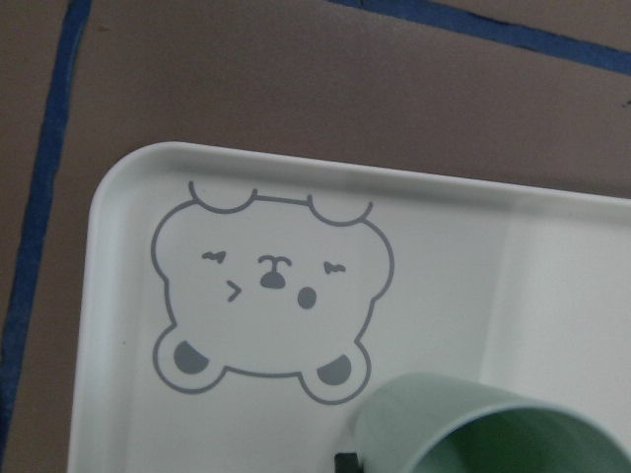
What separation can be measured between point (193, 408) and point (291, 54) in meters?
0.156

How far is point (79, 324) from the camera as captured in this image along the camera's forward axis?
0.191 metres

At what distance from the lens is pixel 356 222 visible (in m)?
0.197

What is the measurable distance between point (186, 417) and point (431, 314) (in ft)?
0.375

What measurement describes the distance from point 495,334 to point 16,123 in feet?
0.732

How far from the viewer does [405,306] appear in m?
0.200

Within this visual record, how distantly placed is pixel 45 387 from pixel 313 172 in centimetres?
14.5

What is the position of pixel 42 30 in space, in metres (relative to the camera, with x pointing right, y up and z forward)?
(-0.112, 0.084, 0.185)

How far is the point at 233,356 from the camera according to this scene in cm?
19.5

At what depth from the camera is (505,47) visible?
7.89 inches

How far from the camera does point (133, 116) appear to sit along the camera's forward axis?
18.9 centimetres

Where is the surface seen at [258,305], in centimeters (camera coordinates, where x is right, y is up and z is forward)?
(-2.5, -3.0, 19.5)

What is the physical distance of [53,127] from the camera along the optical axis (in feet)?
0.614

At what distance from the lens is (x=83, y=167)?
0.619 feet

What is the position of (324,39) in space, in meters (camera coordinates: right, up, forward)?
(0.003, 0.083, 0.194)

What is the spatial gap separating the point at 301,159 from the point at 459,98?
7.5 centimetres

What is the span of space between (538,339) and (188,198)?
0.166 metres

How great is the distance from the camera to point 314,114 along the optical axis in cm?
19.5
